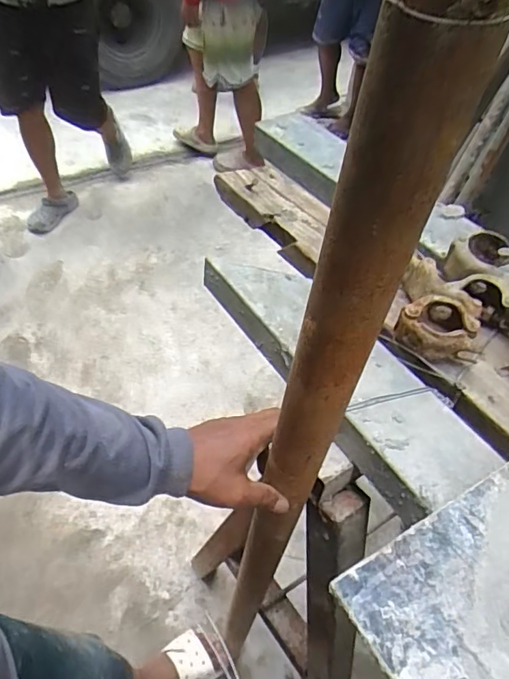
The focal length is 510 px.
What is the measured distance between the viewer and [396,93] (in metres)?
0.206

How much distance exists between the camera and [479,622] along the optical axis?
0.367 meters

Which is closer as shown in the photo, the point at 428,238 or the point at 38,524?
the point at 428,238

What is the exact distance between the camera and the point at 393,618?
0.363 m

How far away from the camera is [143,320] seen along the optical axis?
176.8cm

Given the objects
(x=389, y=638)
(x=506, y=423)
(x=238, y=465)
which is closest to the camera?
(x=389, y=638)

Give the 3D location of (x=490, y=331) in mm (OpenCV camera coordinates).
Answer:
(272, -9, 601)

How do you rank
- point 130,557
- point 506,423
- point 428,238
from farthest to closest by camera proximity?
point 130,557, point 428,238, point 506,423

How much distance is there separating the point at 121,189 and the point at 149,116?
633 mm

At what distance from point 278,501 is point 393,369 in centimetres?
18.7

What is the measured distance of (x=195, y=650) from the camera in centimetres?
104.3

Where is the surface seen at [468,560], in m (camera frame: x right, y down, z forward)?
(0.165, 0.171, 0.398)

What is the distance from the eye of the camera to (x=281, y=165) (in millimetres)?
891

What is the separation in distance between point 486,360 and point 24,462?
1.573 ft

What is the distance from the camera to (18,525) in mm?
1269

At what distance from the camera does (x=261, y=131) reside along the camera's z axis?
2.880ft

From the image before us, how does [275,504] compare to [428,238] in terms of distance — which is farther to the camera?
[428,238]

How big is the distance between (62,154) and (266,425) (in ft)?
7.450

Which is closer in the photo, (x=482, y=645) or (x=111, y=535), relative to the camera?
(x=482, y=645)

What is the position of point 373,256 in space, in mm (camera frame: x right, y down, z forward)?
(59, -42, 259)

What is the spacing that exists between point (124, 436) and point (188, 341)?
132.2 cm

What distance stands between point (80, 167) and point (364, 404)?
2.275 meters

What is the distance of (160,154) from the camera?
2.489 meters
